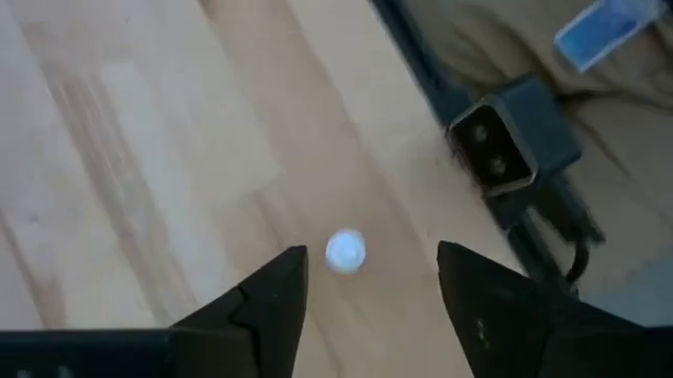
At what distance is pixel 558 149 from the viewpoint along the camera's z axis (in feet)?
0.469

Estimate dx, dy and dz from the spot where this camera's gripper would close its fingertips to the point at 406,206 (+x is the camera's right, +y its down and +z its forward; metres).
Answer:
(0.027, -0.012, 0.078)

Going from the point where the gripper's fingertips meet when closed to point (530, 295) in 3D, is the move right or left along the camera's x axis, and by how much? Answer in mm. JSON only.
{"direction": "right", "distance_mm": 29}

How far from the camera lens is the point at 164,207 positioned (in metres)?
0.178

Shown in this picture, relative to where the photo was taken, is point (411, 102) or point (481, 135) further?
point (411, 102)

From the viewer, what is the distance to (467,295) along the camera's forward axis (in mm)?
86

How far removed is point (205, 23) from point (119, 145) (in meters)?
0.084

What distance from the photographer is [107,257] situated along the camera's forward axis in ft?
0.565

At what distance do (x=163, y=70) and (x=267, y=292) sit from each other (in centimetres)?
16.9

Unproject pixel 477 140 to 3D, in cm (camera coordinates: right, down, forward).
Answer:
(6.8, -2.6, 16.7)

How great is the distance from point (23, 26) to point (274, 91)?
142 mm

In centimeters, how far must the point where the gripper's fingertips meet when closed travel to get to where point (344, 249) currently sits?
3.0

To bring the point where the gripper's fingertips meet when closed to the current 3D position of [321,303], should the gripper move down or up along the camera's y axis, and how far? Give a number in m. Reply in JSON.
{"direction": "down", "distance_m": 0.039}

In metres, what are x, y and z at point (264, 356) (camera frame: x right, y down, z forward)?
(-0.014, 0.031, 0.065)

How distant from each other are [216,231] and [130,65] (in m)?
0.105

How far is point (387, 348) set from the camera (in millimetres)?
176

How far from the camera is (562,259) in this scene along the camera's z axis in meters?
0.191

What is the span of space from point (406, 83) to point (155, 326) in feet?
0.615

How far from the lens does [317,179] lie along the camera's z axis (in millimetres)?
186

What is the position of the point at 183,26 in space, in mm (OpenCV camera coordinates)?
(-89, -95, 193)

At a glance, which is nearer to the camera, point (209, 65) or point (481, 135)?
point (481, 135)

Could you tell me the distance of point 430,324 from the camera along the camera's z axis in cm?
18.0

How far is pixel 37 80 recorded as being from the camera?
0.182 meters

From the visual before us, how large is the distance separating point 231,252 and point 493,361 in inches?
5.35

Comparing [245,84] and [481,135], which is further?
[245,84]
